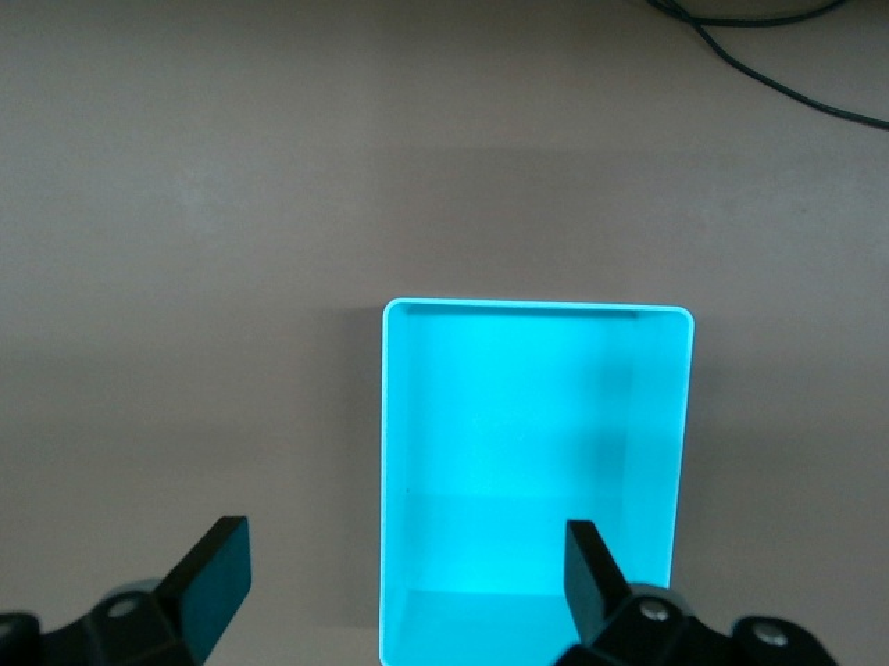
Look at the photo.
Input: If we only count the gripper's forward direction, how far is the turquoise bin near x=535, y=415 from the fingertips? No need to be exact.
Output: 0.36 metres or so.
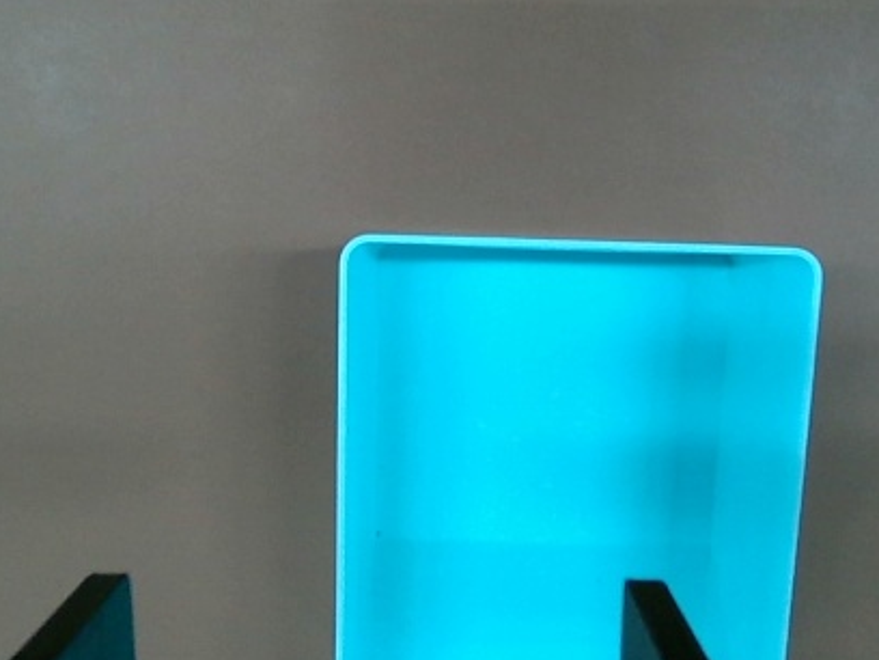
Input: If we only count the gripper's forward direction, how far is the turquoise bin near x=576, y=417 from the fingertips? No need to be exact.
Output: 0.36 metres or so.
